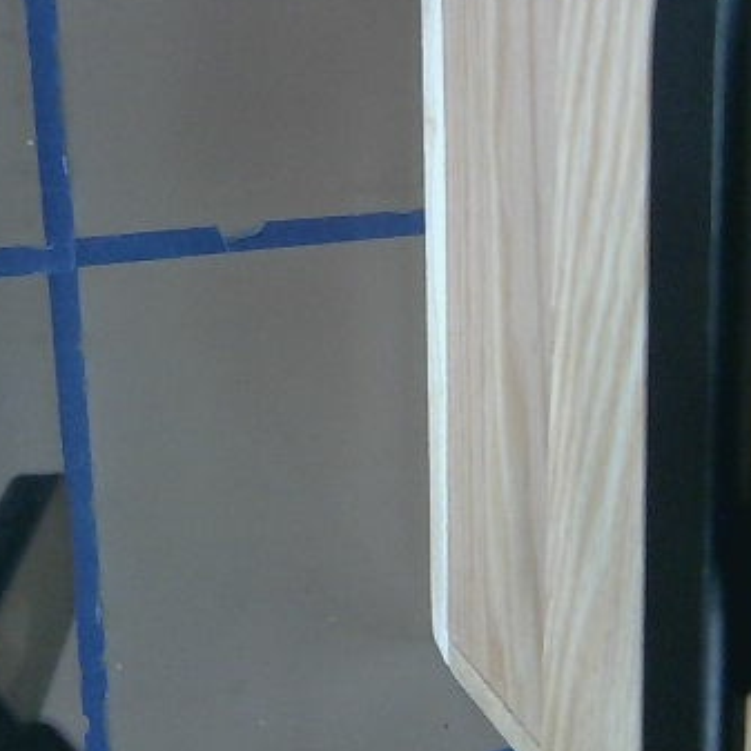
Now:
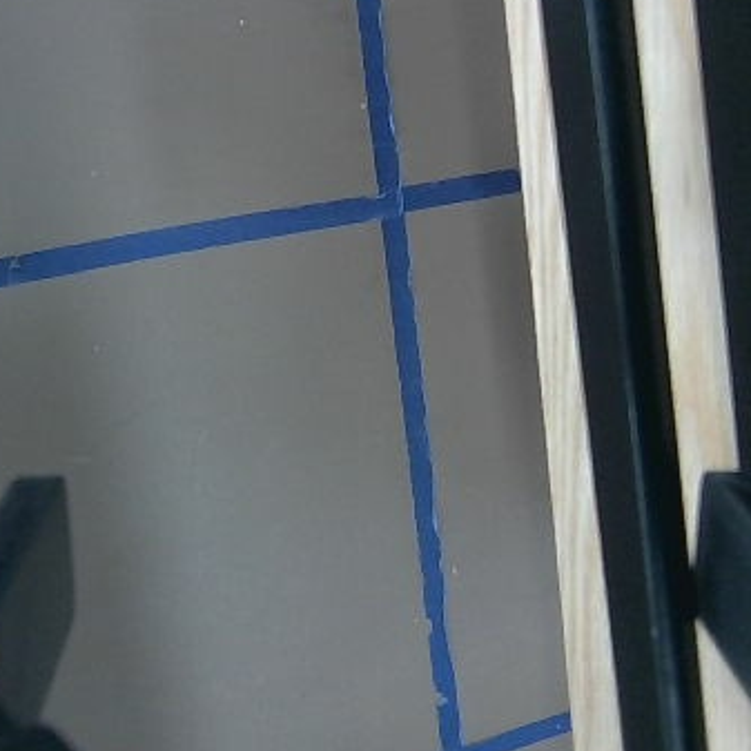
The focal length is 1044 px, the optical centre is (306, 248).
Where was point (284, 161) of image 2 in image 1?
out of view
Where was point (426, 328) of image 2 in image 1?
[97, 399]
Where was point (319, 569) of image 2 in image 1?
out of view
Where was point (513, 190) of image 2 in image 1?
[219, 251]
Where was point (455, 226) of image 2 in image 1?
[139, 286]
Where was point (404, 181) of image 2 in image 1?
[78, 232]
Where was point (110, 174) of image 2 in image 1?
out of view
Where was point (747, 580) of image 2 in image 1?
on the gripper
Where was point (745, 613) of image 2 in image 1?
on the gripper
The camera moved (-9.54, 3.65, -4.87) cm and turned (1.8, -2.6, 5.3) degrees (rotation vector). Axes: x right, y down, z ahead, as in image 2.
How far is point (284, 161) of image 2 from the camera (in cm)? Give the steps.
Match in image 1: out of view, so can't triangulate
Estimated depth ≈ 37.7 cm
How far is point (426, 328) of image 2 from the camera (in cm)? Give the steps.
Match in image 1: (97, 399)
Lens distortion: small
Without the rotation = (97, 399) rotated by (-1.8, 2.6, -5.3) degrees = (161, 448)
Parallax in x = 161 − 426 = -265 px
Pixels from centre = 161 − 306 = -145 px
Depth = (focal length × move right − pixels from centre × move ahead) / parallax = (1044 × (-9.54) − (-145) × (-4.87)) / (-265) = (-9959.76 − 706.15) / (-265) = -10665.91 / (-265) = 40.2 cm
